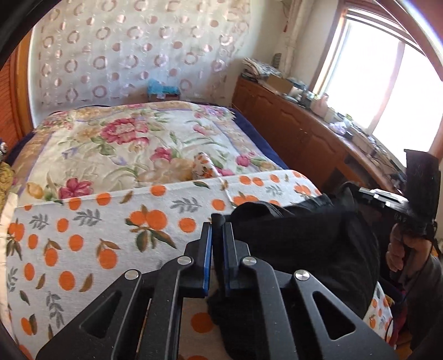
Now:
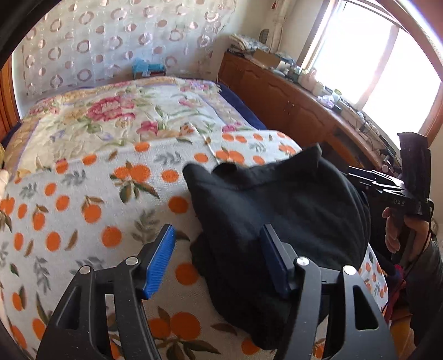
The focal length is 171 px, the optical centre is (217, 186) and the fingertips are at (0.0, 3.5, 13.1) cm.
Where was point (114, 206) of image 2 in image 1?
[130, 253]
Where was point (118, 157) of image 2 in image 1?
[133, 199]
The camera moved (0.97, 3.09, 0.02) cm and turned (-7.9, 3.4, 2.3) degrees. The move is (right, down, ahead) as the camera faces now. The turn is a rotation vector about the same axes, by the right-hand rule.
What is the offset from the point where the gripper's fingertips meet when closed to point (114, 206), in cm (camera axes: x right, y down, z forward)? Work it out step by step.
Match in image 1: (130, 253)
Lens distortion: too large to triangulate
Depth ≈ 14.8 cm
Right of the camera ≈ -10.3 cm
Down from the camera ≈ 2.0 cm
From the fingertips = (right, down, depth) − fingertips = (-10.3, 2.0, 14.8) − (0.0, 3.5, 13.1) = (-10.3, -1.5, 1.7) cm
If I closed now, would that point be between the fingertips? no
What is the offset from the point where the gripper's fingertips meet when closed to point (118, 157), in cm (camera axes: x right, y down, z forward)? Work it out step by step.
Match in image 1: (133, 199)
Lens distortion: too large to triangulate
Depth ≈ 18.4 cm
Right of the camera ≈ -12.2 cm
Down from the camera ≈ -3.5 cm
From the fingertips = (right, down, depth) − fingertips = (-12.2, -3.5, 18.4) − (0.0, 3.5, 13.1) = (-12.2, -7.0, 5.3) cm
If I closed now, would that point be between the fingertips? no
